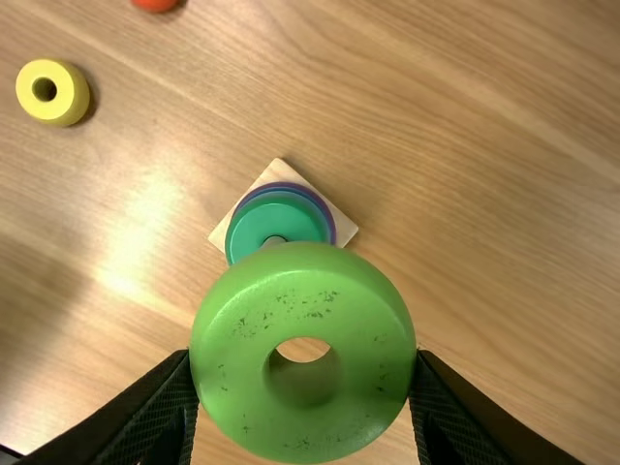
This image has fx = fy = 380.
Question: Give the depth of pixel [107, 398] relative to the camera. Use cm.
Answer: 32.2 centimetres.

Question: How far are pixel [53, 57] and pixel [181, 219] from each other in cm?
Answer: 15.7 centimetres.

Question: Roughly how far is pixel [150, 275] from pixel [70, 198] in the actual scene in cm?
Answer: 8.9 centimetres.

Question: How far off is pixel [280, 25] from pixel [536, 108] in cm?
Answer: 21.2 centimetres.

Question: How far away from the viewer does pixel [70, 198] sit in cm?
Answer: 30.0 centimetres.

Question: Compute the depth of pixel [150, 275] in camera coordinates. Use cm.
Answer: 30.9 centimetres.

